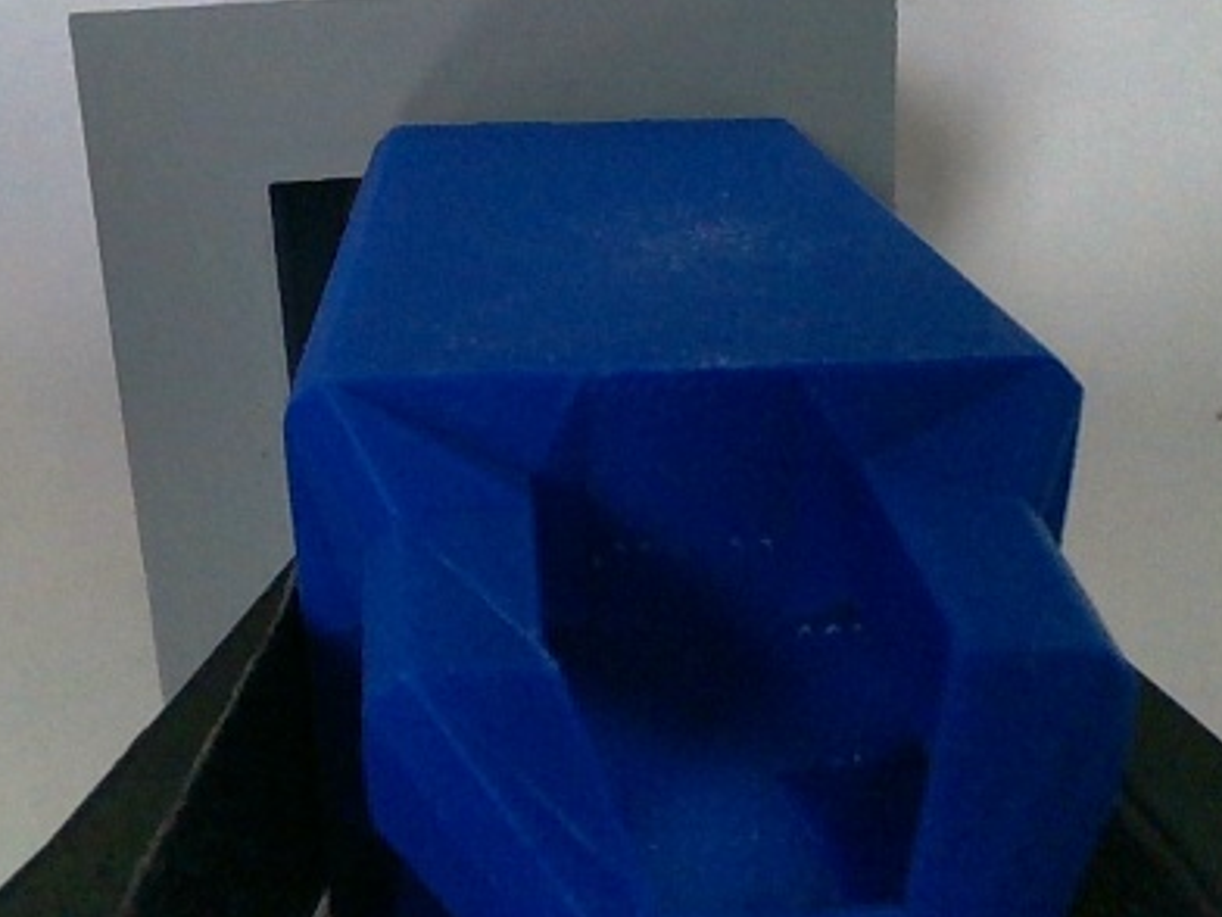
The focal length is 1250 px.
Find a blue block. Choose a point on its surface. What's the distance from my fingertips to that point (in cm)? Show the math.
Where the fingertips would meet: pixel (610, 565), depth ≈ 10.0 cm
Blue block: pixel (731, 690), depth ≈ 7.1 cm
Ahead = object depth − fingertip depth = 7.1 − 10.0 = -2.9 cm
Right of the fingertips ≈ 0.5 cm
Down from the fingertips ≈ 0.1 cm
Distance = √(ahead² + right² + down²) = √((-2.9)² + 0.5² + 0.1²) = 2.9 cm
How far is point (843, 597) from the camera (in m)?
0.071
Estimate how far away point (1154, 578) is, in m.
0.240
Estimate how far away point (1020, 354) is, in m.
0.071
